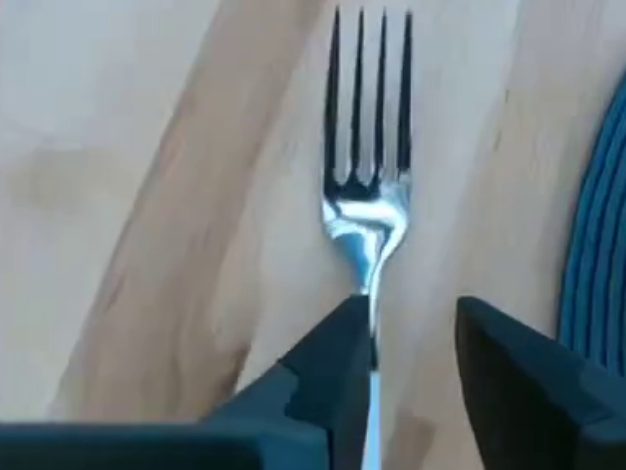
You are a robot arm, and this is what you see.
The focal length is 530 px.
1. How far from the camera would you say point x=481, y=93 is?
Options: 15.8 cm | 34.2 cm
15.8 cm
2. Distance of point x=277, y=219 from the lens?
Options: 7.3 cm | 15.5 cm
15.5 cm
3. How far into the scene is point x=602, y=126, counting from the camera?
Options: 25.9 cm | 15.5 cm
15.5 cm
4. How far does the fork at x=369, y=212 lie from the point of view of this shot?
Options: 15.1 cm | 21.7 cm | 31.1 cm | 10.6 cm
15.1 cm
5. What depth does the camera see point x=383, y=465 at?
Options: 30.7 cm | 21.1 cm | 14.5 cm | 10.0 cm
14.5 cm
